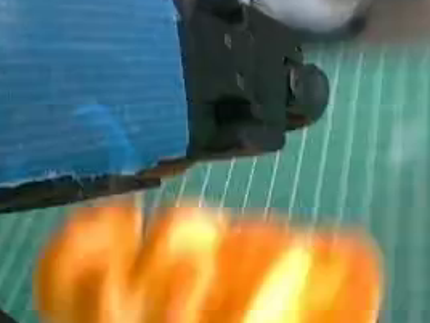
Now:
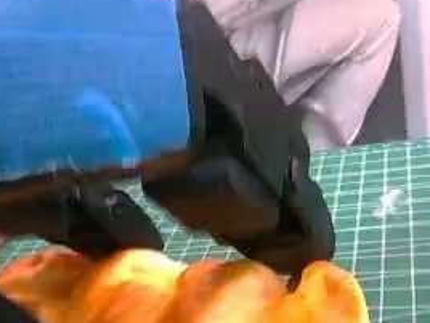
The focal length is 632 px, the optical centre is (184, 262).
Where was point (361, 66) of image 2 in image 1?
out of view
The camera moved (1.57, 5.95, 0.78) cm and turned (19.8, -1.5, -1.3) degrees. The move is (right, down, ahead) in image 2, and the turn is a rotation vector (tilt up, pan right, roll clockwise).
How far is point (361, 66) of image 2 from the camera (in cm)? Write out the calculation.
Same point in image 1: out of view, so can't triangulate
Depth ≈ 119.3 cm
